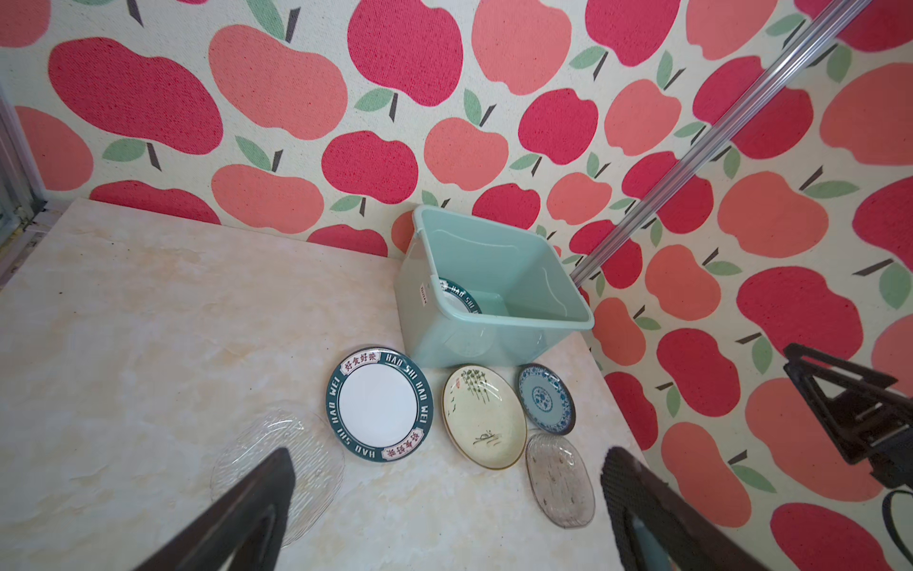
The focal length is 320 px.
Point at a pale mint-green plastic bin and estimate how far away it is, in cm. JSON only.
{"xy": [496, 258], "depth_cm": 77.8}
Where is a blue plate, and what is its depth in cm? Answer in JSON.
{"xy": [547, 399], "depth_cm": 70.8}
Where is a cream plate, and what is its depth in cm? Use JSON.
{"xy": [483, 409], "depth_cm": 61.5}
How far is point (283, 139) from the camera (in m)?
0.549
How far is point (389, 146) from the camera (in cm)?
60.6
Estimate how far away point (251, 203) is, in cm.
61.1
